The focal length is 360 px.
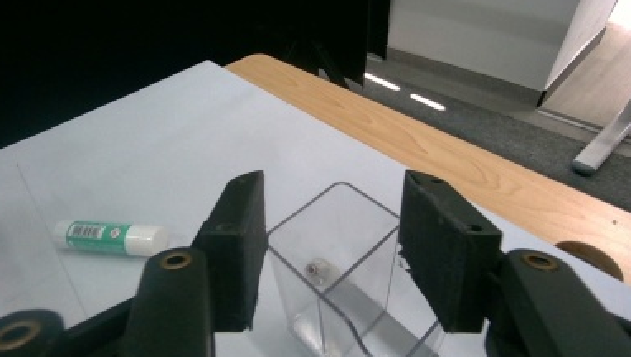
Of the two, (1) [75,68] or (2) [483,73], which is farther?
(2) [483,73]

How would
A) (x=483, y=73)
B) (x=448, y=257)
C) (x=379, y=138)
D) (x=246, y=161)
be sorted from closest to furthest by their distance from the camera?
(x=448, y=257)
(x=246, y=161)
(x=379, y=138)
(x=483, y=73)

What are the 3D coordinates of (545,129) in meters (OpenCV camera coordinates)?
(0.881, -0.187, 1.402)

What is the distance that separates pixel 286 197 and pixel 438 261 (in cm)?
26.8

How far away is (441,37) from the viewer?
160.8 centimetres

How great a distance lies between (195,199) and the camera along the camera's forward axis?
0.35 metres

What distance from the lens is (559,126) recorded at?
55.57 inches

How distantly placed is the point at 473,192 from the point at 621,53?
6.512ft

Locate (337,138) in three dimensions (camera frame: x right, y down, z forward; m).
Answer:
(0.025, -0.045, 0.404)

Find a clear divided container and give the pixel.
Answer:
(341,255)

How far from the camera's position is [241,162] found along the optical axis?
1.262ft

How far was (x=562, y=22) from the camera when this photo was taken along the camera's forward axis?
4.192 feet

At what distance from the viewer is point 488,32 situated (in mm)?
1463

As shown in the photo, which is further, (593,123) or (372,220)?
(593,123)

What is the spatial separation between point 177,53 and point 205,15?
145 mm

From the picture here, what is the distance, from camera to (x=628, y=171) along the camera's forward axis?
122.0cm

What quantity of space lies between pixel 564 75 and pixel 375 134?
1.55 m

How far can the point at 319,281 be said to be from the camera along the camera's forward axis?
22.8cm
